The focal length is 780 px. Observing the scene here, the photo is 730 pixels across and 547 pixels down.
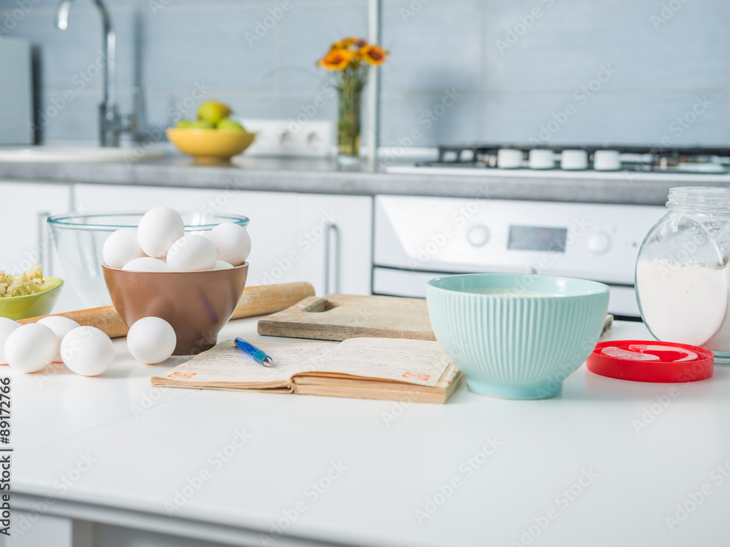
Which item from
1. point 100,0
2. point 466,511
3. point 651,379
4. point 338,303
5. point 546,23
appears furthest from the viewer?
point 100,0

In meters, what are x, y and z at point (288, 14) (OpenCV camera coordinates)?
(-0.27, -0.90, 2.71)

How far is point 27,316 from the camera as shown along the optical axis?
94 centimetres

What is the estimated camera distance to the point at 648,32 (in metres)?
2.29

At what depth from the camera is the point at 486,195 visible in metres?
1.82

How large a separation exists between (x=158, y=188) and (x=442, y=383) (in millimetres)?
1577

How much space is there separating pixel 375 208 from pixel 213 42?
4.13 feet

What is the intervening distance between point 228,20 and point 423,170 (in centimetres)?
126

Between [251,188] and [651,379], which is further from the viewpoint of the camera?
[251,188]

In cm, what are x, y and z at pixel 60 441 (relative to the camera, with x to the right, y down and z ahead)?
(-24, 13, 60)

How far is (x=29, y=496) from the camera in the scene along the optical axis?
53cm

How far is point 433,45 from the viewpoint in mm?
2523

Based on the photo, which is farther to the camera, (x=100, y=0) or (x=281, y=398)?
(x=100, y=0)

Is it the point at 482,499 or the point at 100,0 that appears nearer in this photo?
the point at 482,499

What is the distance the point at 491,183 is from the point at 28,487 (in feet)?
4.66

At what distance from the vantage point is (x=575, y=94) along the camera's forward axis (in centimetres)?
238

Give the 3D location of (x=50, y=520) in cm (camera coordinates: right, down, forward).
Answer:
(-22, 17, 54)

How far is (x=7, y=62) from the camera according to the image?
9.67ft

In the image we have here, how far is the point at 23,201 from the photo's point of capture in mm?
2249

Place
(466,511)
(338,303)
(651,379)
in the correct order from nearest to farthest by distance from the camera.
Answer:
(466,511), (651,379), (338,303)

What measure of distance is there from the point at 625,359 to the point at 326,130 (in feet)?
6.53

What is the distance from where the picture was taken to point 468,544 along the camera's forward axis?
45 centimetres

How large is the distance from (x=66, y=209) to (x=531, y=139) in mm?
1419
